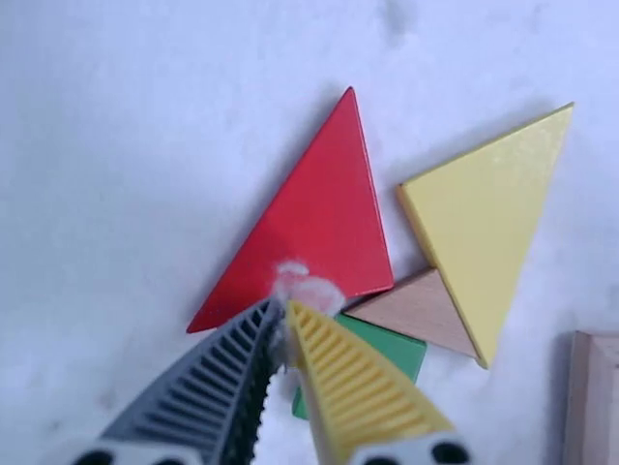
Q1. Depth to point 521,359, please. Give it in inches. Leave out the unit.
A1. 6

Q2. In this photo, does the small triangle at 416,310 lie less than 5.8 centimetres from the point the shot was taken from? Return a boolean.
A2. False

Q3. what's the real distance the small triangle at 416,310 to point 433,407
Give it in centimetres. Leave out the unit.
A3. 6

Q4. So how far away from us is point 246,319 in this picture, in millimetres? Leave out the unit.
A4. 111

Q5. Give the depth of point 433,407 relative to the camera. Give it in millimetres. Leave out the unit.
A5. 86

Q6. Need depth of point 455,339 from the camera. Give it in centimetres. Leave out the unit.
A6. 14

